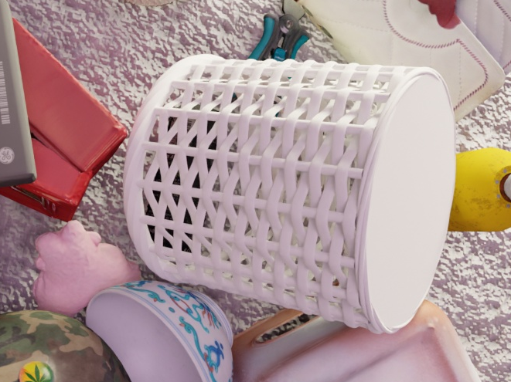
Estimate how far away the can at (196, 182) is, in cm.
63.2
